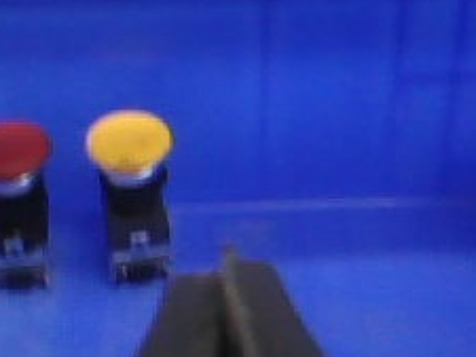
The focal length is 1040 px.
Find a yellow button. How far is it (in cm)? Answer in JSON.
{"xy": [127, 140], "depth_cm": 46.9}
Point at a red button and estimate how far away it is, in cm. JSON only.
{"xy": [5, 151], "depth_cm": 46.6}
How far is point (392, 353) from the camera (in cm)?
45.9
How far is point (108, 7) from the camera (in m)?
0.48
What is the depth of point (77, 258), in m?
0.51
